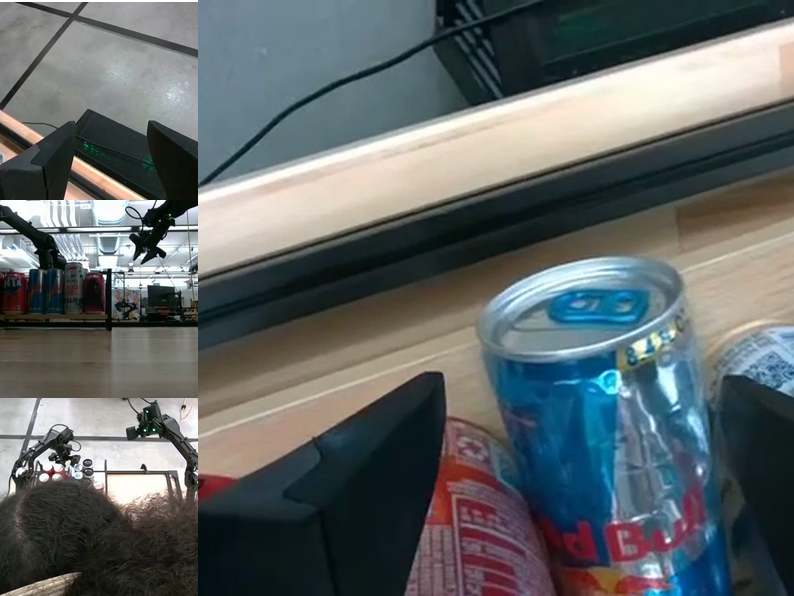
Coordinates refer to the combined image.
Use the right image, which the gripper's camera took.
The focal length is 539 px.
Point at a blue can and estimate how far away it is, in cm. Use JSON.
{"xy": [605, 432], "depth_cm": 12.0}
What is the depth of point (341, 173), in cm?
17.3
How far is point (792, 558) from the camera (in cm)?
8.1
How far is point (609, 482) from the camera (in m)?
0.124
